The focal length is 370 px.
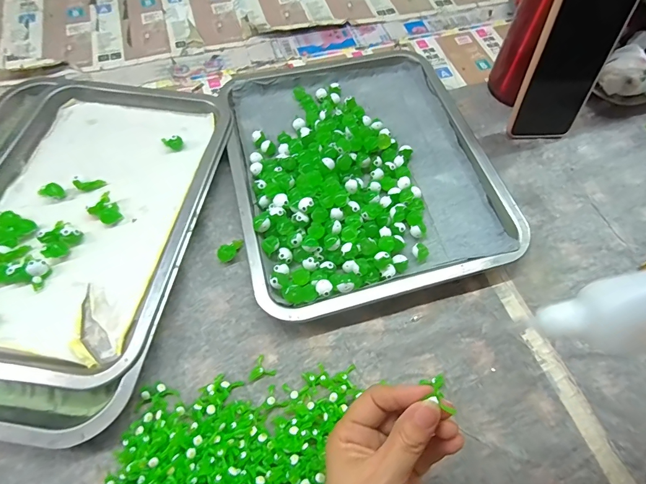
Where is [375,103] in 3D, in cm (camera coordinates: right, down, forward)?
(6.5, -17.0, 45.1)

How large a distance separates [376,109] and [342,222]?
17.8 cm

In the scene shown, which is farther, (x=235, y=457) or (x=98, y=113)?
(x=98, y=113)

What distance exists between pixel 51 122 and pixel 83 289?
0.674 ft

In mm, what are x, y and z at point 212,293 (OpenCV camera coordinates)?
(-98, 47, 342)

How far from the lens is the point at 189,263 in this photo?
13.98 inches

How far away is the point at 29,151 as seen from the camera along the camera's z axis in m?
0.408

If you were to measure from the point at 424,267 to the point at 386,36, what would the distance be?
35.8 centimetres

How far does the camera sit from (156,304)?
1.037ft

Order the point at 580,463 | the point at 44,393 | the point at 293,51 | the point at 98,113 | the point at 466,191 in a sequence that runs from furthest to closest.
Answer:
1. the point at 293,51
2. the point at 98,113
3. the point at 466,191
4. the point at 44,393
5. the point at 580,463

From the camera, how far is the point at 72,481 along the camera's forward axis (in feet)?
0.906

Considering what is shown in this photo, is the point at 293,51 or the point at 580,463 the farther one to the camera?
the point at 293,51

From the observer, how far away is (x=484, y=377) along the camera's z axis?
0.300m

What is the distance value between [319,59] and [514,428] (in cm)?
46.9

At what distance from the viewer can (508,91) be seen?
43.3 centimetres

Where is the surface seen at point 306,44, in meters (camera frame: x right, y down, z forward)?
(-0.021, -0.270, 0.508)

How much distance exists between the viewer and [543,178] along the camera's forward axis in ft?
1.287

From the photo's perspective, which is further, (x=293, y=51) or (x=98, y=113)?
(x=293, y=51)

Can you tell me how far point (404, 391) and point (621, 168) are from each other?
15.02 inches

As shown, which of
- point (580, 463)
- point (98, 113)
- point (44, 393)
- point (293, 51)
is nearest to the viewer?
point (580, 463)

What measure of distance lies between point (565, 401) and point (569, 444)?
0.101 feet

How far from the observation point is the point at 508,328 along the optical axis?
31.7 centimetres

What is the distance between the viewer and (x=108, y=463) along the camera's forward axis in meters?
0.284
